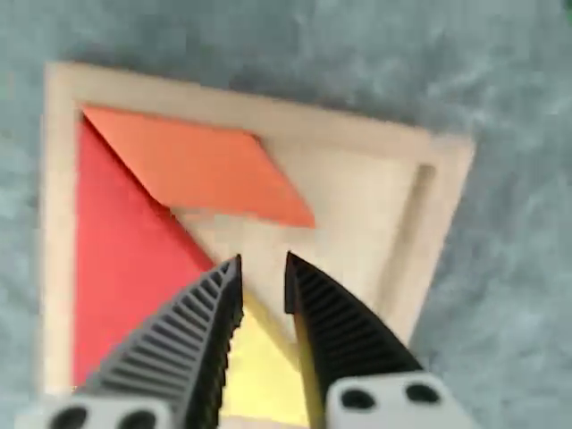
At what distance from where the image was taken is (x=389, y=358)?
0.09 meters

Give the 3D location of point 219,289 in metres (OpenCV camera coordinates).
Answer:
(-0.015, 0.021, 0.106)

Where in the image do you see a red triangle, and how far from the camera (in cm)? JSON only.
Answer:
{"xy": [125, 259], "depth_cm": 15.0}

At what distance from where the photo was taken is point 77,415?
0.228ft

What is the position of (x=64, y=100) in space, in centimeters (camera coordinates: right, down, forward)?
(-6.7, -3.4, 12.8)

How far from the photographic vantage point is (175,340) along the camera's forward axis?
9.0cm

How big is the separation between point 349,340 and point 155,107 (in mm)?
91

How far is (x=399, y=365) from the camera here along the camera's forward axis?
84 millimetres

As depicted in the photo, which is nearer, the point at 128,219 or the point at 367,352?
the point at 367,352

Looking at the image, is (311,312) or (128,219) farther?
(128,219)

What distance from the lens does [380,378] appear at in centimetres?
7.6

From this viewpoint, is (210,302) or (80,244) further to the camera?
(80,244)

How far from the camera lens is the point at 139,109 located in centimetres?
13.0

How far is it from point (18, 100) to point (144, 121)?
44 millimetres

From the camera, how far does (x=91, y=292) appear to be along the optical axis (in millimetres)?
157

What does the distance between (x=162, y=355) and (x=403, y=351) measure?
2.02 inches

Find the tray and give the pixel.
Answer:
(295, 114)

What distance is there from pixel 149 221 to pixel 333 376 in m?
0.09

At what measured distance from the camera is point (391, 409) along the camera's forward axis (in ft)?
0.23
